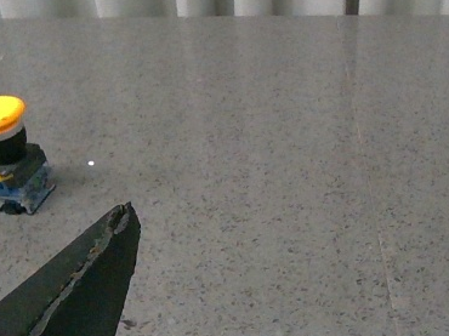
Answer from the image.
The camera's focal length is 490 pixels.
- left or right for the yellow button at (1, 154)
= left
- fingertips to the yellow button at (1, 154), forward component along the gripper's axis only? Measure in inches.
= 6.9
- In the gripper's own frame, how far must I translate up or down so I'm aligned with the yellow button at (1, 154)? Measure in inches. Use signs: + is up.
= -4.4
